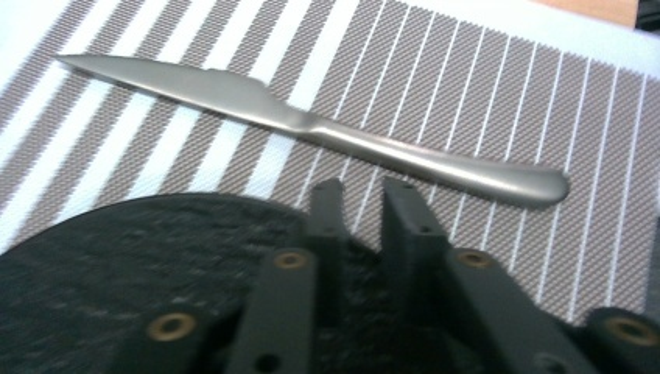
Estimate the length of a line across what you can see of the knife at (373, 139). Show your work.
Actual size ~ 22.1 cm
Endpoints: (86, 53), (563, 197)
Apparent size = sqrt((563 - 86)**2 + (197 - 53)**2) = 498 px
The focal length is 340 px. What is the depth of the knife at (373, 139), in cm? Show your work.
Distance = focal length * actual size / apparent size = 340 * 22.1 / 498 = 15.1 cm
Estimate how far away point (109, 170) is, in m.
0.14
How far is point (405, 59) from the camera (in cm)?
16.0
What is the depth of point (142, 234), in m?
0.12
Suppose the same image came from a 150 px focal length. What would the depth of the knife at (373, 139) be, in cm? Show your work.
Distance = focal length * actual size / apparent size = 150 * 22.1 / 498 = 6.7 cm
